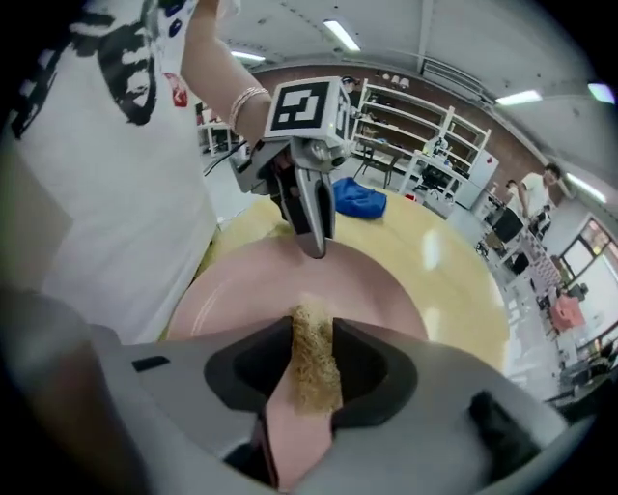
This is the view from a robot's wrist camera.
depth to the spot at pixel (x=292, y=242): 19.1cm.
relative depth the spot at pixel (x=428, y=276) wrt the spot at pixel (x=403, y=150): -266.1cm.
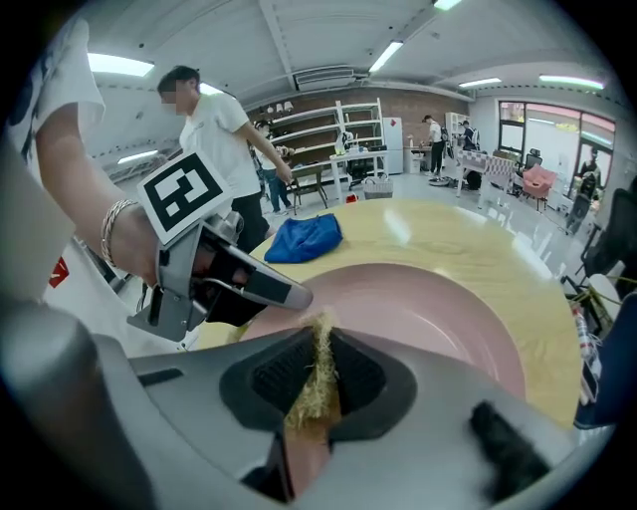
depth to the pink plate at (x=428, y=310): 14.6cm.
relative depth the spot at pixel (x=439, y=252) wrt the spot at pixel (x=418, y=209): -11.8cm.
